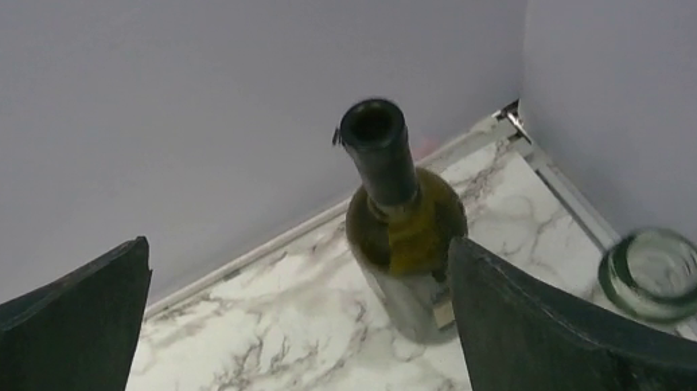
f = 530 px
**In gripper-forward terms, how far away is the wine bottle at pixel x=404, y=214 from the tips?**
around 9.3 centimeters

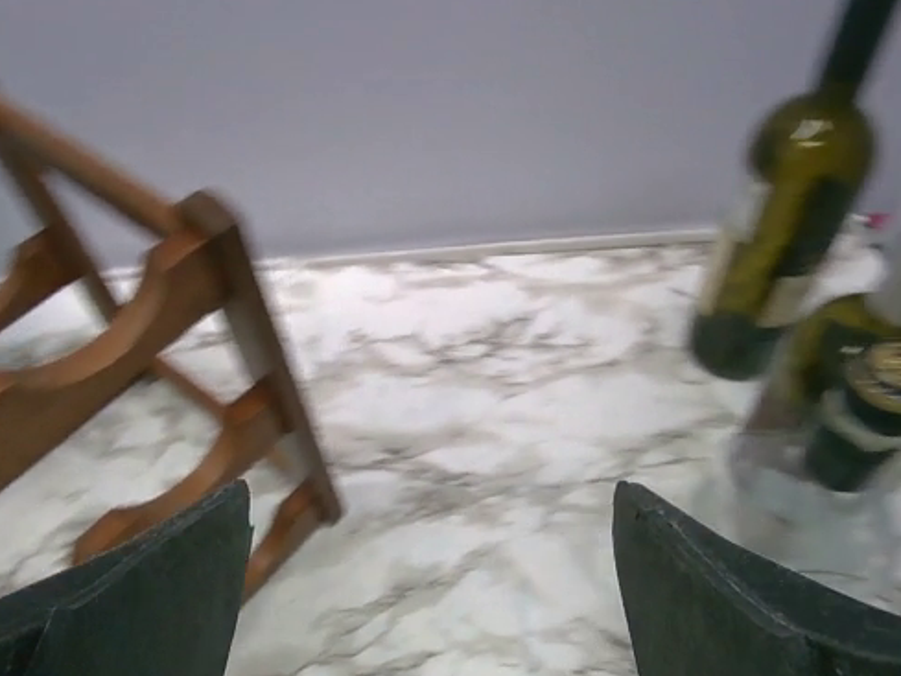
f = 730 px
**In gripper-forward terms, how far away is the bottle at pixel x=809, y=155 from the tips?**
around 29.3 centimeters

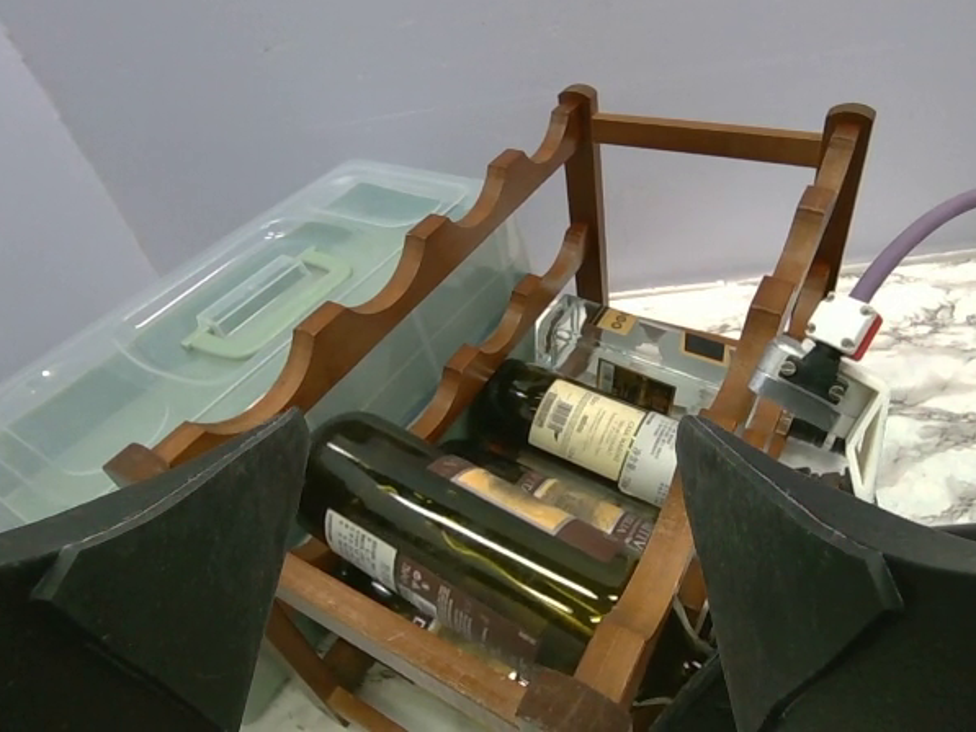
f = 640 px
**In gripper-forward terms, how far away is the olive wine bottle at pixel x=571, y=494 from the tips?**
around 12.7 centimeters

